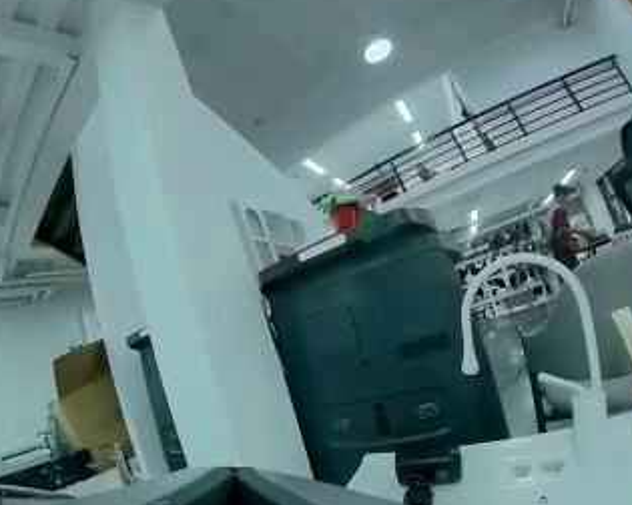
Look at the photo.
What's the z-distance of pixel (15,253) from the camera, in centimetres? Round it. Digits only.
228

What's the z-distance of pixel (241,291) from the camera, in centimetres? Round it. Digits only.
81

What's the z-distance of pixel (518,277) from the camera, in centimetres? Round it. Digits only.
511

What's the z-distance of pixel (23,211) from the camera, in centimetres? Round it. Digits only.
190

